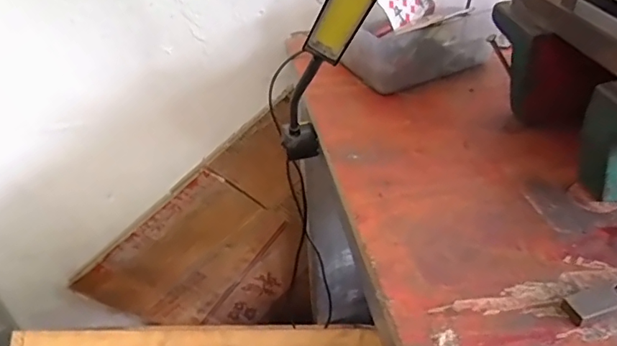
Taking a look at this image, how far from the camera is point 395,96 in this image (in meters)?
0.477

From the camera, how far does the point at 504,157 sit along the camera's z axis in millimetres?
403

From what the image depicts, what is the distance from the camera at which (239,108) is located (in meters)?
0.670

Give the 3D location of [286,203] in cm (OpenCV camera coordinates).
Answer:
(-3.4, 4.6, 76.7)

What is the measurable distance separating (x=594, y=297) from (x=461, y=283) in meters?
0.070

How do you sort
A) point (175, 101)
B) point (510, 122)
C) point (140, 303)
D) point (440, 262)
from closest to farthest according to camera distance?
1. point (440, 262)
2. point (510, 122)
3. point (175, 101)
4. point (140, 303)

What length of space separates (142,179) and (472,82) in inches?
18.27

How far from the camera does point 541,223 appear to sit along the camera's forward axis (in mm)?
351

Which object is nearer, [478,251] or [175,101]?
[478,251]

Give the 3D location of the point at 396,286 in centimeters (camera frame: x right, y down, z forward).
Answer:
(5.4, 6.9, 31.7)

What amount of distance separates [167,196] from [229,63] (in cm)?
23.3

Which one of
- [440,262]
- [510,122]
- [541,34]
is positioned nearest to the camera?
[440,262]

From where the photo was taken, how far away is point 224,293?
881mm

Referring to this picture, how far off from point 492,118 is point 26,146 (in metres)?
0.578

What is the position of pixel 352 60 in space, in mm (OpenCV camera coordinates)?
(45, -116, 516)

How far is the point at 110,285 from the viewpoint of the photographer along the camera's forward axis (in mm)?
813

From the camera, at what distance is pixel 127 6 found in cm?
56.5

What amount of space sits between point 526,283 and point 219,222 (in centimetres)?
52.4

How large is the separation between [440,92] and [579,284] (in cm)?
22.6

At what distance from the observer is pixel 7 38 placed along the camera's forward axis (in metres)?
0.565

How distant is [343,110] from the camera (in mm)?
468

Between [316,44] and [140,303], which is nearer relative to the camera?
[316,44]
